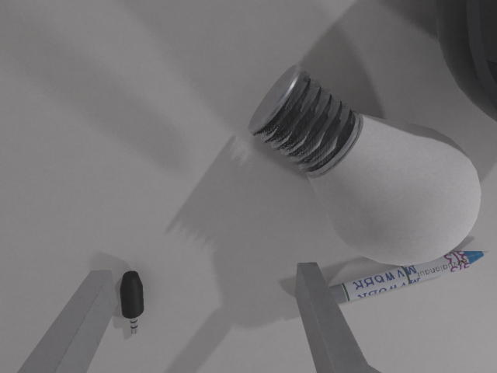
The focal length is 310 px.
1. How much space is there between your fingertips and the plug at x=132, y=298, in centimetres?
4.9 cm
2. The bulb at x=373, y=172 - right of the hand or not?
Yes
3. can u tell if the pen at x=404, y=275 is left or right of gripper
Right
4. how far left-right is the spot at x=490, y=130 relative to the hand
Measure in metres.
0.119 m right
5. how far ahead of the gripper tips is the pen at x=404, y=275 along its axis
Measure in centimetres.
2.2 cm
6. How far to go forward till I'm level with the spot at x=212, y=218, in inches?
1.2 in
